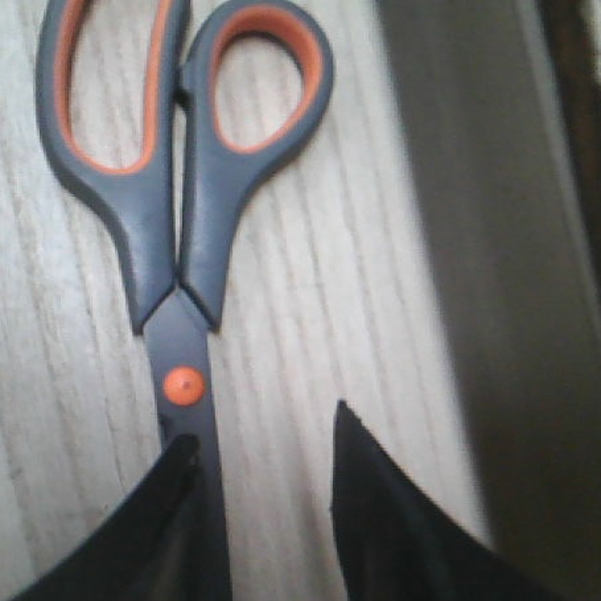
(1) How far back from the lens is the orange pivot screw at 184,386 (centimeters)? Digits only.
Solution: 16.2
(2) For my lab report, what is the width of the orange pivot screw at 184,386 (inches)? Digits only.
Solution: 0.4
